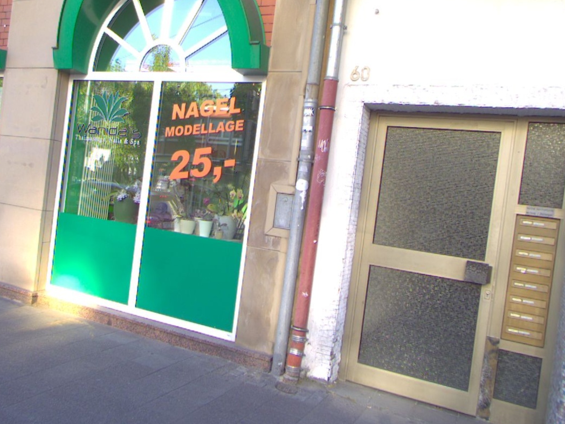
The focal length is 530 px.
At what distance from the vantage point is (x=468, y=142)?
4294 mm

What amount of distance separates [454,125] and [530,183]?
679mm

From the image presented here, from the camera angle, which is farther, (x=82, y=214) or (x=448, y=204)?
(x=82, y=214)

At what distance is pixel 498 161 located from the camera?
13.7 ft

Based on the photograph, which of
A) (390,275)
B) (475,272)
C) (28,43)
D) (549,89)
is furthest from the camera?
(28,43)

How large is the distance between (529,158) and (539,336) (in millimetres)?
1234

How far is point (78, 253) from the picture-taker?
5342 mm

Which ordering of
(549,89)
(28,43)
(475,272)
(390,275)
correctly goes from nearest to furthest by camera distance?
(549,89) < (475,272) < (390,275) < (28,43)

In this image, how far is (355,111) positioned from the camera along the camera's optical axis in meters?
4.36

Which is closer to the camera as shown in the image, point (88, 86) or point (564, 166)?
point (564, 166)

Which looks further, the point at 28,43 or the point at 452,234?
the point at 28,43

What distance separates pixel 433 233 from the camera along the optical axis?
4330mm

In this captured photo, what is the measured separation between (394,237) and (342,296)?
0.62 metres

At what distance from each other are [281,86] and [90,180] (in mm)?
2605

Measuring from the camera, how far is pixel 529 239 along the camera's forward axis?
4.12 metres

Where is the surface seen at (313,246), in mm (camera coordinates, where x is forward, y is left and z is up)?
(4272, -233, -267)

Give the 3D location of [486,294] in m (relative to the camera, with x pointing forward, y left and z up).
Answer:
(4.20, -1.52, -0.60)

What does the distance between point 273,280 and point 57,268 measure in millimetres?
2497

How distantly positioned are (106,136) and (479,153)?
12.6ft

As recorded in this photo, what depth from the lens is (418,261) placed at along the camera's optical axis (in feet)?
14.4

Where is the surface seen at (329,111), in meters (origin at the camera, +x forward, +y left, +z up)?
(4.23, -0.35, 0.76)

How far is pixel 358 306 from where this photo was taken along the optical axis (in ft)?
14.8

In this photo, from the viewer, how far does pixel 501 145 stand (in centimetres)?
418
